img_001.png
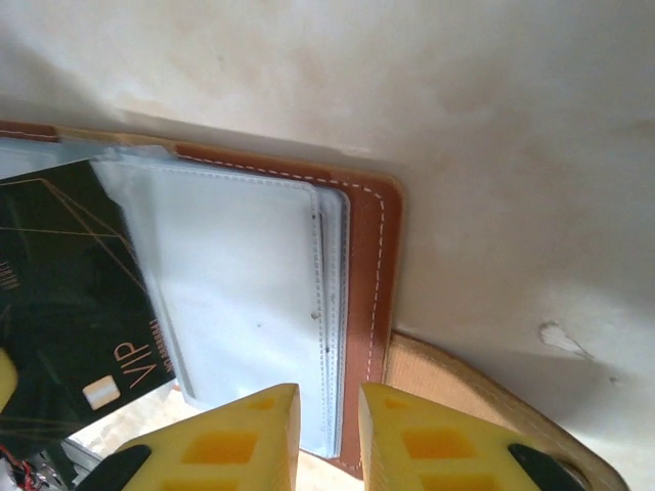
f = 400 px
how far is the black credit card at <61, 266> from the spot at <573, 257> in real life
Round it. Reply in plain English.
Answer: About 12 centimeters, straight-line.
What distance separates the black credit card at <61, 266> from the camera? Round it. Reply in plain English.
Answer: Close to 10 centimeters.
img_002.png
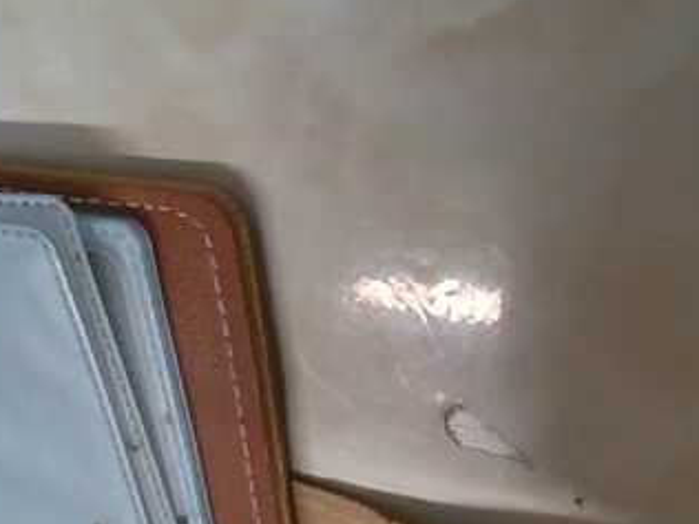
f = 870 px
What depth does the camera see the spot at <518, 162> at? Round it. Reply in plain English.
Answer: Roughly 8 centimeters from the viewpoint.
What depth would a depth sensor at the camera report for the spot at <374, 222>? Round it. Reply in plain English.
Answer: Roughly 10 centimeters.
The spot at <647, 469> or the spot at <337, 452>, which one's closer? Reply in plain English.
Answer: The spot at <647, 469> sits closer.
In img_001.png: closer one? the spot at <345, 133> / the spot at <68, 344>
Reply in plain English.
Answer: The spot at <345, 133>, I think.
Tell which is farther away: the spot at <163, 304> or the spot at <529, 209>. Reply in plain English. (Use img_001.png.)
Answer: Looks like the spot at <163, 304>.
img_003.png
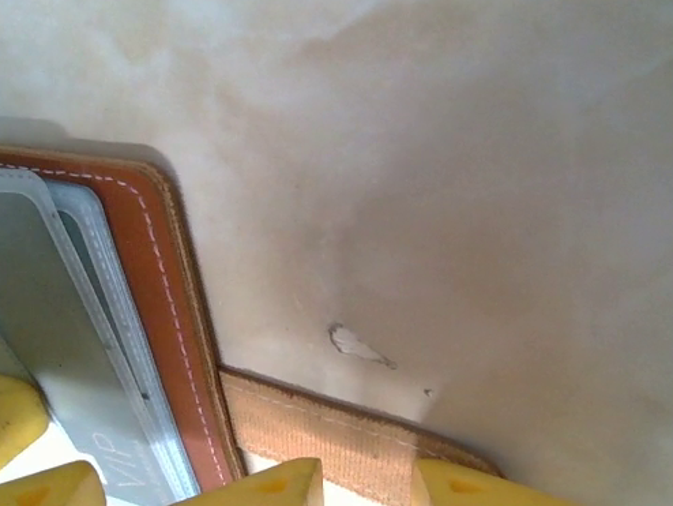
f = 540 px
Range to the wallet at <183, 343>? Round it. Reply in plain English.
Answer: Depth: 10 centimeters.
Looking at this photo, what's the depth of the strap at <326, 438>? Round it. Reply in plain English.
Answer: Somewhere near 10 centimeters.
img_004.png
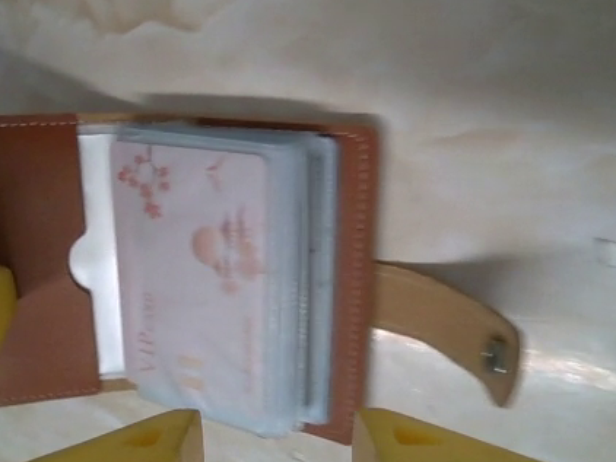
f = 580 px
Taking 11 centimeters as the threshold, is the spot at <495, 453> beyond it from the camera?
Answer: no
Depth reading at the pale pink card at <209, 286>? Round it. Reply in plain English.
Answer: Roughly 18 centimeters from the viewpoint.
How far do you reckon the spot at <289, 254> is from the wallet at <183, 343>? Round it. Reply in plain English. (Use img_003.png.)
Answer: ~3 centimeters
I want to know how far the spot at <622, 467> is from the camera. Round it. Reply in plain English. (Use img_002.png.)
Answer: 9 centimeters.
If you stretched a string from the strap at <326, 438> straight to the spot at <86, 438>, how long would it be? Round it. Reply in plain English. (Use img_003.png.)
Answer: Roughly 6 centimeters.
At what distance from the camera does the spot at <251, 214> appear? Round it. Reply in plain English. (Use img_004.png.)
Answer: It's 17 centimeters away.
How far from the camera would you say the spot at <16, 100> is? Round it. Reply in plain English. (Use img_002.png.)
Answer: That's 11 centimeters.
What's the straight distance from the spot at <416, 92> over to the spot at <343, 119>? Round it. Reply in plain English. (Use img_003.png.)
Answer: Close to 1 centimeter.
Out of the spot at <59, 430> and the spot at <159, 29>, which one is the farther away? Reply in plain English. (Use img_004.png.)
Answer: Probably the spot at <59, 430>.
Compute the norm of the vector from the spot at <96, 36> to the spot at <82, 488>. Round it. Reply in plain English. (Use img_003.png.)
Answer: ~8 centimeters
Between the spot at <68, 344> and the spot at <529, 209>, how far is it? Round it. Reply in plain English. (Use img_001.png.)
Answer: Around 12 centimeters, point to point.
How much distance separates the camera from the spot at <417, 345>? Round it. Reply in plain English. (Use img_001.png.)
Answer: 10 centimeters.
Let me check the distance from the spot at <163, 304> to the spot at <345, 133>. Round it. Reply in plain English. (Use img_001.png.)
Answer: ~8 centimeters
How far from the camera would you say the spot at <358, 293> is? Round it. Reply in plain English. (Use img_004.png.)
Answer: The camera is 18 centimeters from the spot at <358, 293>.
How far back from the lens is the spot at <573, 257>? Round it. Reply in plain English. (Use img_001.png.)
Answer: It's 8 centimeters away.
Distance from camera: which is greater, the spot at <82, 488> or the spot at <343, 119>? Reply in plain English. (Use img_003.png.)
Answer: The spot at <82, 488> is deeper.
